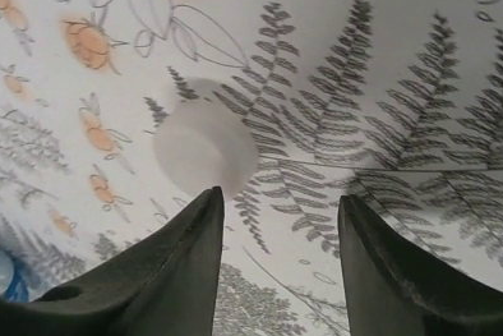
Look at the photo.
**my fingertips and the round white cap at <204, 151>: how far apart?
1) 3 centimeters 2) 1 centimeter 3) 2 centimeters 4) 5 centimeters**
1)

